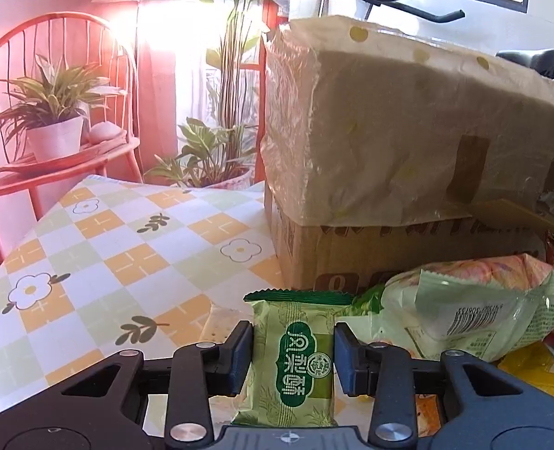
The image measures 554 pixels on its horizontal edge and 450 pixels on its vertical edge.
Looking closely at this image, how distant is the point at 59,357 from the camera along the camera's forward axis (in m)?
0.238

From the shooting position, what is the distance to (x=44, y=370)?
0.735 ft

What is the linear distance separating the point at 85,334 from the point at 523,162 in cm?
39.6

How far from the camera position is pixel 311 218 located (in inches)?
9.37

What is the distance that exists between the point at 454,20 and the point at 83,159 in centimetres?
130.0

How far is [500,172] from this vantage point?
9.04 inches

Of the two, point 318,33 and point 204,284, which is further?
point 204,284

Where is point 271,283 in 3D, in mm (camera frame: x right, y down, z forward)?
(-6, 57, 335)

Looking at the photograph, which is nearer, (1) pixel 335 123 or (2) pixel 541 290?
(2) pixel 541 290

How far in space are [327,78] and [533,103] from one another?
0.161 meters

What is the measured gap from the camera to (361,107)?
7.85 inches

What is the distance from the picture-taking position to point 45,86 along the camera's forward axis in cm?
59.9

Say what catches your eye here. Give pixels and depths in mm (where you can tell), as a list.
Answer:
- clear cracker packet (218,328)
- yellow bag (540,380)
- big cardboard box (414,142): 213 mm
- small pale-green pastry packet (298,380): 122 mm
- checked tablecloth (121,268): 343 mm
- puffy pale-green chip bag (475,310): 145 mm

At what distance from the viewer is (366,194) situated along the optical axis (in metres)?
0.230

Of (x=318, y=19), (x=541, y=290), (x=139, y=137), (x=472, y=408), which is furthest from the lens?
(x=139, y=137)

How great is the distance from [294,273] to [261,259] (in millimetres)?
102

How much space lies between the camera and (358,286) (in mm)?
277

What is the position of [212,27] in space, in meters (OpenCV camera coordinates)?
(-0.179, -0.538, 0.833)
